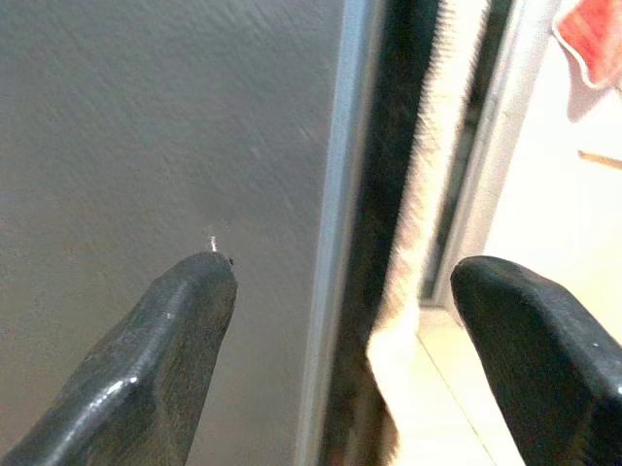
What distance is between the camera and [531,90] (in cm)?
104.0

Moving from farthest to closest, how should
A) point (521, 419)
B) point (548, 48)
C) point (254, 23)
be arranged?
1. point (548, 48)
2. point (254, 23)
3. point (521, 419)

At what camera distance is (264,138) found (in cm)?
11.8

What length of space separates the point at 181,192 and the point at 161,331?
0.230 ft

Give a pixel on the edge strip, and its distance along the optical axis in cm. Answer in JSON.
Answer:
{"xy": [335, 244], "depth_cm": 13.3}

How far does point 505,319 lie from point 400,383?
8.7 cm

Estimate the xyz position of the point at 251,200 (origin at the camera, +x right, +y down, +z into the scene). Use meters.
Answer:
(-0.021, -0.012, 0.127)

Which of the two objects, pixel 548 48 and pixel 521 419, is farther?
pixel 548 48

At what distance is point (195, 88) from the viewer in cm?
11.0

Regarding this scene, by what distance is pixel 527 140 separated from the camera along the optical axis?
107.1 cm

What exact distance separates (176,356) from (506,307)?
0.204 feet

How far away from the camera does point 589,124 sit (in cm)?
106.0

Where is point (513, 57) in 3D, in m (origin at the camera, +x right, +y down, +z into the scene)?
(0.534, -0.490, 1.056)

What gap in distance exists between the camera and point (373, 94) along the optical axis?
11.3cm

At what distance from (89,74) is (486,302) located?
11.7 centimetres

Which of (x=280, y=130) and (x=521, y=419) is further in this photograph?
(x=280, y=130)

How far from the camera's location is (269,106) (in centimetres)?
11.4

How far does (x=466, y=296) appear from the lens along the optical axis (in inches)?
3.68
